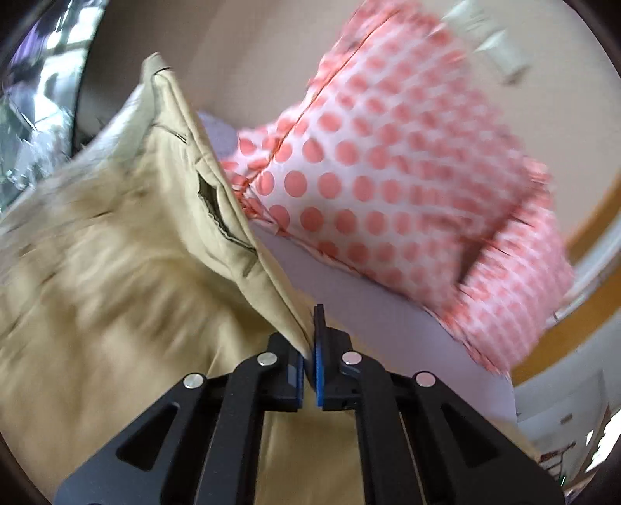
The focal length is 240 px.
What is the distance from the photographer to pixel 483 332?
0.39 metres

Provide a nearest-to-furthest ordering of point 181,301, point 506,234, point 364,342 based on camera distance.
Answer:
point 181,301, point 364,342, point 506,234

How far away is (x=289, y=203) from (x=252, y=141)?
10.6 cm

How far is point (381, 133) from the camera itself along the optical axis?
261mm

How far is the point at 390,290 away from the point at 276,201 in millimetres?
215

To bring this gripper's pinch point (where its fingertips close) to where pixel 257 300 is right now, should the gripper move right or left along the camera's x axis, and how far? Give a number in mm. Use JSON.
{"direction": "left", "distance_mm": 22}

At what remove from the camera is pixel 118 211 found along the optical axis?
14.8cm

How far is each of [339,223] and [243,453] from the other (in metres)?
0.26

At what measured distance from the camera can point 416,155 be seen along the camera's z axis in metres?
0.28

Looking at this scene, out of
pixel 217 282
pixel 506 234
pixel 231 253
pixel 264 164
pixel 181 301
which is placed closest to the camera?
pixel 231 253

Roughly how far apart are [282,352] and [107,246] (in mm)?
141

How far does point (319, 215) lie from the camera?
10.65 inches

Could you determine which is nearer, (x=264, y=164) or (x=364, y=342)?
(x=364, y=342)

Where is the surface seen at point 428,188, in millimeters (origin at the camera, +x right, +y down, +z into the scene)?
(164, -90, 292)

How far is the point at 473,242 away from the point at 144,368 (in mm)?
592

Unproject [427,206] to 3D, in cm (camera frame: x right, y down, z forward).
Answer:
(16.3, -6.5, 29.7)

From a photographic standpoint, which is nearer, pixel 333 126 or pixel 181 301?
pixel 181 301

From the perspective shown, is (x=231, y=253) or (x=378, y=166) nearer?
(x=231, y=253)

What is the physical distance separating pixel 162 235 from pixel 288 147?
6.98 inches

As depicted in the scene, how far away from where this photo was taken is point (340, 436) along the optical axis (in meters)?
0.15

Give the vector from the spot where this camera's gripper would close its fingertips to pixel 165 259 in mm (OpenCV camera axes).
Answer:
(-101, -31, 14)

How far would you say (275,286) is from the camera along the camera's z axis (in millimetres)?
99

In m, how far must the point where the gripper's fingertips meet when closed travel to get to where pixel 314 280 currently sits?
0.14

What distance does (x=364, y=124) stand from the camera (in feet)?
0.84

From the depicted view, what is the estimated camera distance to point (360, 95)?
256mm

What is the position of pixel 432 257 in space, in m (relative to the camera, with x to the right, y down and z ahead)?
(0.183, 0.006, 0.323)

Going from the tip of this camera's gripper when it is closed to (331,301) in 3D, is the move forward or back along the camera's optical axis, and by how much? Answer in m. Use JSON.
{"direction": "forward", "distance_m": 0.128}
